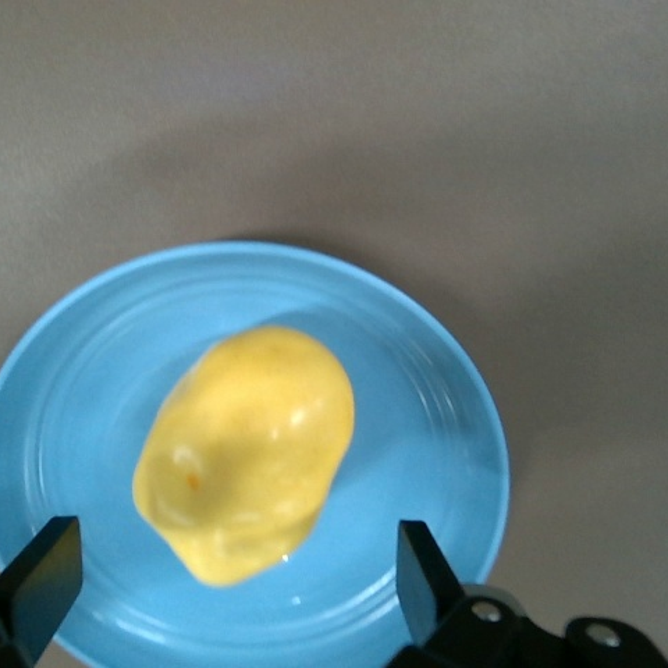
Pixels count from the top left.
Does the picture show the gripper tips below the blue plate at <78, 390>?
yes
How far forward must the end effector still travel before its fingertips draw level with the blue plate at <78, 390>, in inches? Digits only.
1.8
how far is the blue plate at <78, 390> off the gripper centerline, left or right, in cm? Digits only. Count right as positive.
-6.5
